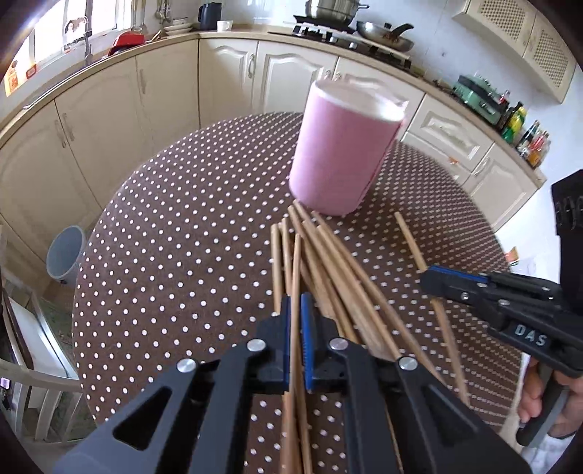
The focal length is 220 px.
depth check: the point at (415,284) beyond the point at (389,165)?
no
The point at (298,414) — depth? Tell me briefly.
0.111 m from the camera.
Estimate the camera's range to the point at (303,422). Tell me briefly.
I'd say 0.107 m.
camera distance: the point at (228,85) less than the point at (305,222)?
no
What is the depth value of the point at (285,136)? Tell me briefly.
The point at (285,136) sits about 0.276 m away.
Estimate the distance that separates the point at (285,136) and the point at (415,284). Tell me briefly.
0.238 m or so.
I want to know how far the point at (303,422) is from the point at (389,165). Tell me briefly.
roughly 0.316 m
